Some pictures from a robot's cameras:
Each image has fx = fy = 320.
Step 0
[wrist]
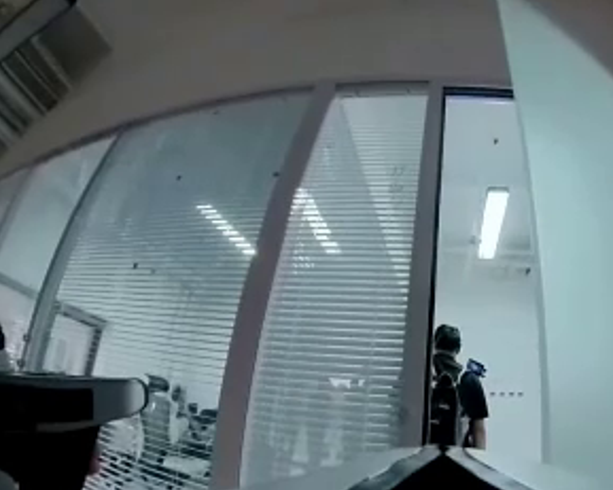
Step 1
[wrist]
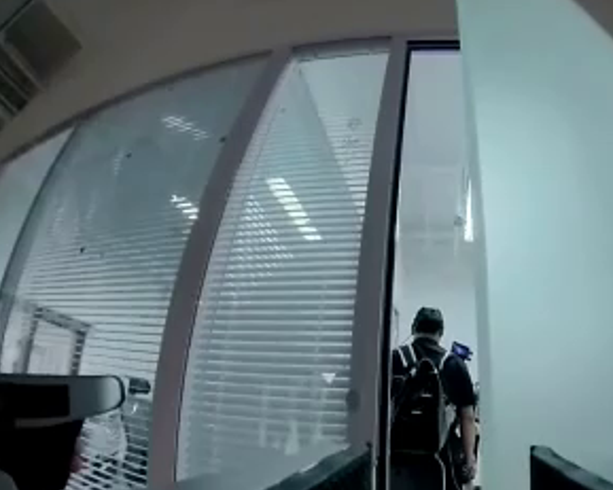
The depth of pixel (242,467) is 595 mm.
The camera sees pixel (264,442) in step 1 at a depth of 600 mm.
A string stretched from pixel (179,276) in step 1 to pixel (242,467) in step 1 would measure 457 mm.
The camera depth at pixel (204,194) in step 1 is 945 mm.
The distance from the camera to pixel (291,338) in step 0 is 839 mm.
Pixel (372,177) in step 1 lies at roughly 767 mm from the camera.
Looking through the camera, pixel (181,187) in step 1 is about 1009 mm away.
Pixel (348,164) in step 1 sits 825 mm from the camera.
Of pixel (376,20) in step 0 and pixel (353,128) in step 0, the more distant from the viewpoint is pixel (376,20) in step 0.
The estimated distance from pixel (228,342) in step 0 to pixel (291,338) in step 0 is 182 mm.
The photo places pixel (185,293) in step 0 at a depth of 1036 mm.
